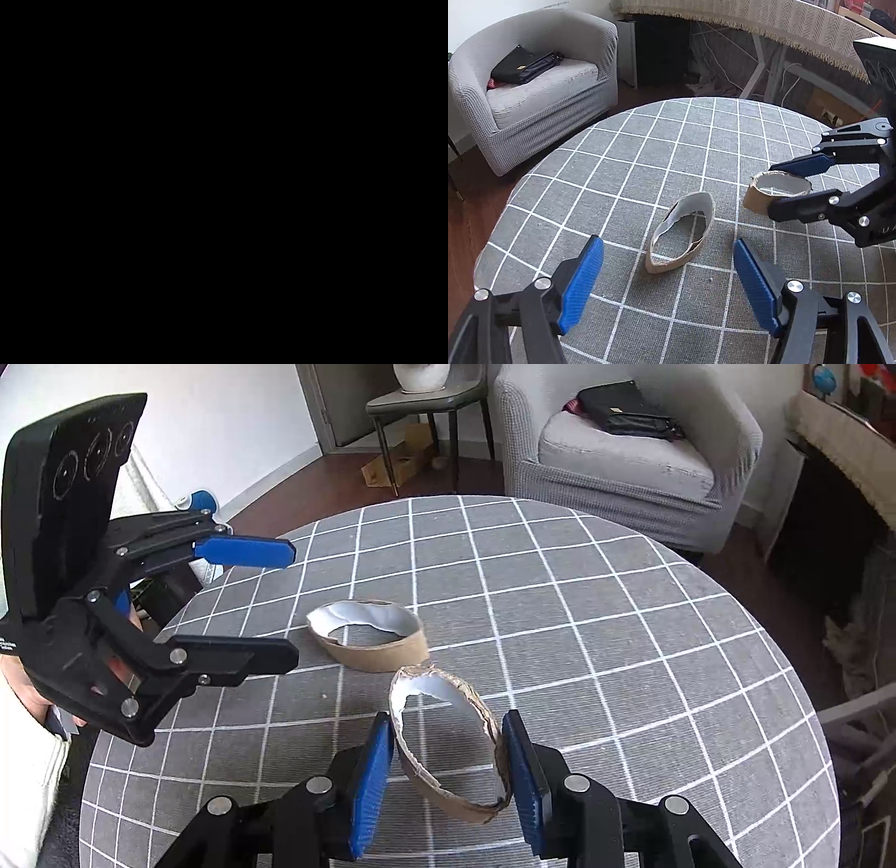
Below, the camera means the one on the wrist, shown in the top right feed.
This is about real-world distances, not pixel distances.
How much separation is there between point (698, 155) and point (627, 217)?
92 millimetres

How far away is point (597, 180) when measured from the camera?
18.9 centimetres

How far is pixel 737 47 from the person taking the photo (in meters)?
1.186

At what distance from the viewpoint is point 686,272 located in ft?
0.461

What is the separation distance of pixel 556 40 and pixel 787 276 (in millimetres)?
1219

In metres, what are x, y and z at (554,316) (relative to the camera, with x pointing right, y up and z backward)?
(-0.040, -0.047, -0.060)

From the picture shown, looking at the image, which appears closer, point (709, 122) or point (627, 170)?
point (627, 170)

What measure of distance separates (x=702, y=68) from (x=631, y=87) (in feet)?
1.717

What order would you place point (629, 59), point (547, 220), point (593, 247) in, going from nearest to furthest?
point (593, 247)
point (547, 220)
point (629, 59)

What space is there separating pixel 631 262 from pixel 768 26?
86.3cm

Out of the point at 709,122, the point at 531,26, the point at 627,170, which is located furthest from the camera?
the point at 531,26

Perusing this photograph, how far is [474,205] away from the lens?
0.743 meters

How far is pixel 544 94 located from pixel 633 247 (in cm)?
79.7

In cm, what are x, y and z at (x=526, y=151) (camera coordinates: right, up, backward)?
(-58.2, 12.0, -76.4)

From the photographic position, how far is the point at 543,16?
0.787 m

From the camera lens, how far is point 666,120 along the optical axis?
254 mm

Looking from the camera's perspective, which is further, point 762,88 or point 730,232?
point 762,88

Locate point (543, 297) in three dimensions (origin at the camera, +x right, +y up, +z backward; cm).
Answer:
(-4.6, -4.1, -6.3)

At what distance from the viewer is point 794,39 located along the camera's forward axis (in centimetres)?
57.5

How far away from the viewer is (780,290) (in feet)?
0.239

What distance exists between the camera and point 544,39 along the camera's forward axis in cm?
83.6

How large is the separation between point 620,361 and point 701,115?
0.259 m

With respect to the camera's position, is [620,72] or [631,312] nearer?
[631,312]
